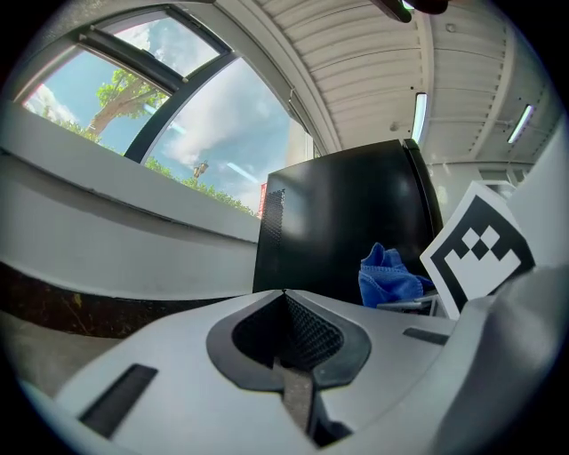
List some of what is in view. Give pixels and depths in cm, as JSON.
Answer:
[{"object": "cloth", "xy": [386, 275], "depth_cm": 14.2}, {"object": "fridge", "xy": [347, 221], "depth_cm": 23.1}]

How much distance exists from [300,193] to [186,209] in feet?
0.934

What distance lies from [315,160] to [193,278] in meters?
0.445

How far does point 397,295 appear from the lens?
0.123 metres

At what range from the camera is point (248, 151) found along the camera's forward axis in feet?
3.435

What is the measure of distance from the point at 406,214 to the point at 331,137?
9.419 ft

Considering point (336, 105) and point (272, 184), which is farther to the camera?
point (336, 105)

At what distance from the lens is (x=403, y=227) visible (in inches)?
6.85

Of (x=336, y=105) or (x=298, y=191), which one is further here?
(x=336, y=105)

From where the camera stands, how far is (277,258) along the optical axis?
0.293 meters

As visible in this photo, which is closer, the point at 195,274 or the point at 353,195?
the point at 353,195

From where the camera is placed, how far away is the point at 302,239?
272 millimetres

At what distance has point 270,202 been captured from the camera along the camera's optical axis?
0.348 meters

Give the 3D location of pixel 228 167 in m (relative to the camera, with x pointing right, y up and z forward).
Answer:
(-0.391, 0.419, 0.888)

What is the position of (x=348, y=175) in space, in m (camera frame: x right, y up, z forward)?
(0.135, 0.102, 0.248)

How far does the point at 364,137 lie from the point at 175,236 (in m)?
3.560

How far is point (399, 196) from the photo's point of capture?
7.31 inches

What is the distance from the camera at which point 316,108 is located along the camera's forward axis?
1.771m
